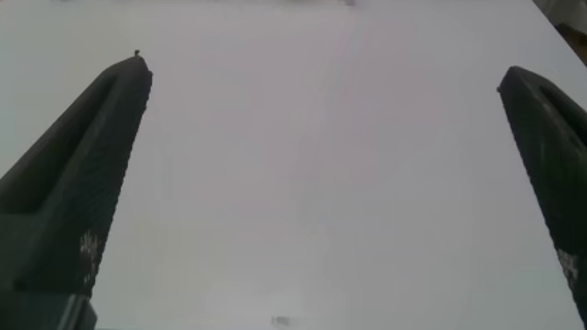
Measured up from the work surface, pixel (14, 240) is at 177 millimeters.
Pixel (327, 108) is 0 millimeters above the work surface.
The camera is 239 millimeters above the work surface.
